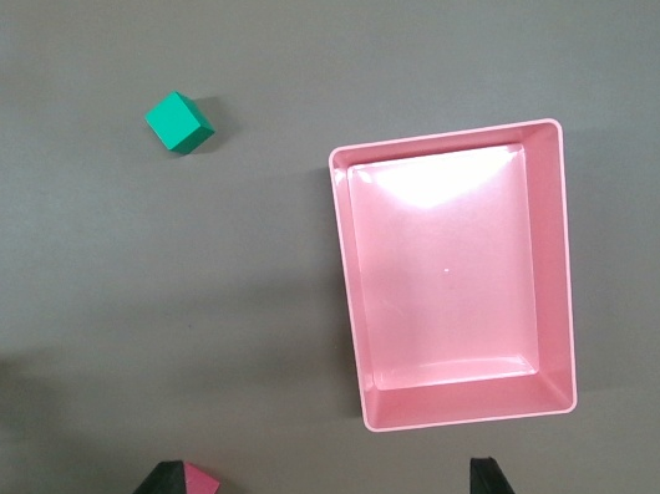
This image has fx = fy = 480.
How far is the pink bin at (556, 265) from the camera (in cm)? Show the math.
Actual size: about 32.6 cm
Edges: (443, 134), (479, 421)
Size in pixels = sqrt((479 - 443)^2 + (421 - 134)^2) = 289 px
Depth = focal length * actual size / size in pixels = 480 * 32.6 / 289 = 54.1 cm
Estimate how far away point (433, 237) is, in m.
0.611
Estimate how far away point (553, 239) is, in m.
0.536
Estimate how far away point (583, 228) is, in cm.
59.9
